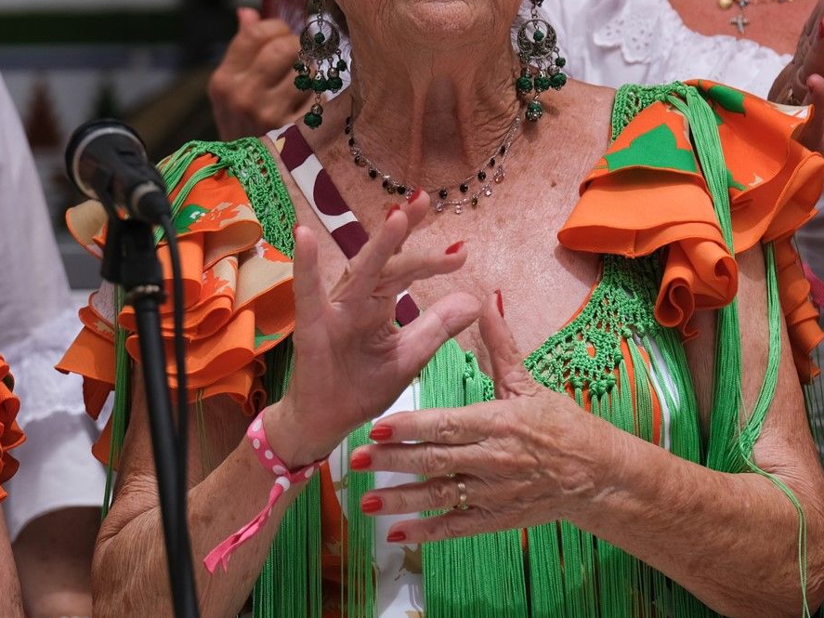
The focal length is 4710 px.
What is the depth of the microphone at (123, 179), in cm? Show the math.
Opposite edges: (92, 121), (152, 225)
Actual size across the line of sight ≈ 12.0 cm
Apparent size = √((152 - 92)² + (225 - 121)²) = 120 px
Distance from the camera = focal length · actual size / apparent size = 4710 · 12.0 / 120 = 471.0 cm
